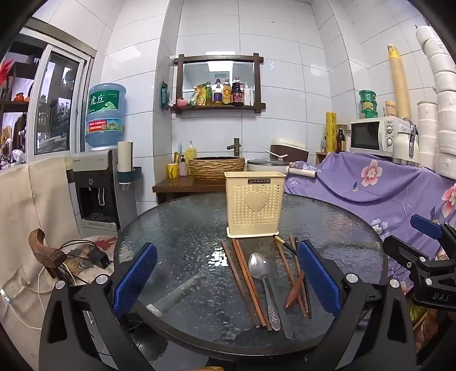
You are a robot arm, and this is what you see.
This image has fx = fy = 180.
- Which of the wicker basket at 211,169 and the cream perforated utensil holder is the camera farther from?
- The wicker basket
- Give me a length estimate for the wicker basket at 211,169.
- 13.9 inches
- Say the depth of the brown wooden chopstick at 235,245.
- 15.0 inches
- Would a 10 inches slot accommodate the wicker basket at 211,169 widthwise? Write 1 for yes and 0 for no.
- 1
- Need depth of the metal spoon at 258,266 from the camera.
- 11.4 inches
